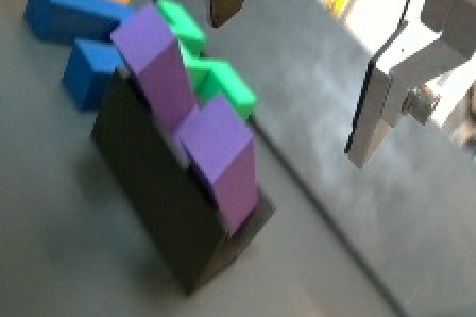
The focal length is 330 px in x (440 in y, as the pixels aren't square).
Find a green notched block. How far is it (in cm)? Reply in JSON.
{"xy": [224, 77], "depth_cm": 40.4}
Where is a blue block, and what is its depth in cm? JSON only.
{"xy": [56, 11], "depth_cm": 27.6}
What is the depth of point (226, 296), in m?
0.233
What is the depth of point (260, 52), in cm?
48.9
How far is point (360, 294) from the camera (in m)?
0.348
